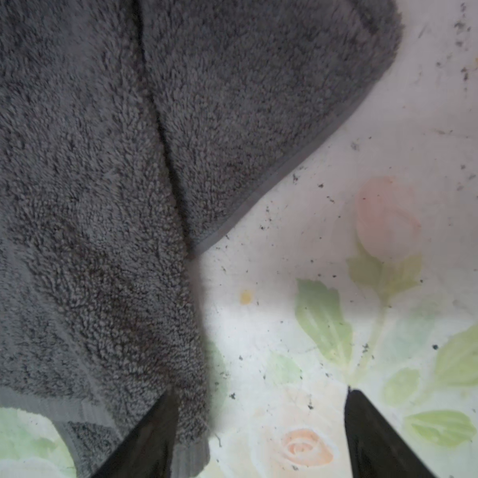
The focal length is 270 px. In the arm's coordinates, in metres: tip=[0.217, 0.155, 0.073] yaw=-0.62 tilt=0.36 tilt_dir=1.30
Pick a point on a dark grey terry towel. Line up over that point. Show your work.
Dark grey terry towel: pixel (92, 128)
Where the gripper would land: (273, 328)
Error right in the picture: about -0.082 m
Error up in the picture: about 0.100 m
Picture right, in the arm's axes = (cos(yaw), sin(yaw)) = (cos(-0.62), sin(-0.62)) = (0.814, -0.581)
Picture up, in the arm's axes = (-sin(yaw), cos(yaw)) = (0.581, 0.814)
Move = error right * picture right + error up * picture up = -0.082 * (0.814, -0.581) + 0.100 * (0.581, 0.814) = (-0.009, 0.129) m
Goal = tip + move = (0.217, 0.155) + (-0.009, 0.129) = (0.208, 0.284) m
Length of the move = sqrt((-0.009)^2 + 0.129^2) = 0.129 m
Lined up already (within 0.02 m)? 0.129 >= 0.02, so no
